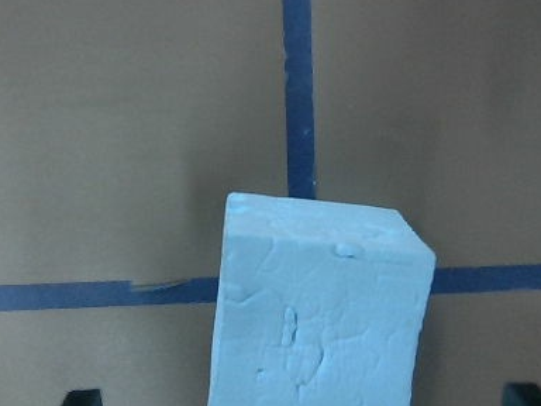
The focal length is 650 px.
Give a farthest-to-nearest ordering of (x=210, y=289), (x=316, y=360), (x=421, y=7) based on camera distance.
(x=210, y=289), (x=421, y=7), (x=316, y=360)

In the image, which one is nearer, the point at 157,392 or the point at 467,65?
the point at 467,65

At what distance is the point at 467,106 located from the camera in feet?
0.735

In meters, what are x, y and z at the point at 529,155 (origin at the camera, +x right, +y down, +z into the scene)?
(0.090, -0.017, 0.229)

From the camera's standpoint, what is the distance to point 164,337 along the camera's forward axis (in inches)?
9.54

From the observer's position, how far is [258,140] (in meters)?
0.225

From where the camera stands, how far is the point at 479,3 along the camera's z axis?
0.708 feet

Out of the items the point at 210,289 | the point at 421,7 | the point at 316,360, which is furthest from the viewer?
the point at 210,289

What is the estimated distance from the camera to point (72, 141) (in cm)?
22.4

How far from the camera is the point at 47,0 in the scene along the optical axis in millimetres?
212

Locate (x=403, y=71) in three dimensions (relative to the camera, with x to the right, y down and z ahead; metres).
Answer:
(0.045, -0.045, 0.221)

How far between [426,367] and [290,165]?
0.300 ft

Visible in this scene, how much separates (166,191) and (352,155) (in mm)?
66

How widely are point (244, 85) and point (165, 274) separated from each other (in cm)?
7.4

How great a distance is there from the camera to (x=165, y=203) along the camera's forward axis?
23.0 centimetres

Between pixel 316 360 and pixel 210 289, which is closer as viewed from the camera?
pixel 316 360

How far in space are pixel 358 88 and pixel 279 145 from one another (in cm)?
3.3

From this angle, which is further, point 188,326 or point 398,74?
point 188,326

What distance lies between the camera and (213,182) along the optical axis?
229mm

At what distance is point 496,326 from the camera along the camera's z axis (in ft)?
0.801

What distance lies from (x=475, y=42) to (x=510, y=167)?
45 millimetres

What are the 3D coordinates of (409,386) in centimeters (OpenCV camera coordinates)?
(3.8, 5.0, 18.2)

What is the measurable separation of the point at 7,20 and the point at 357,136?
125 mm
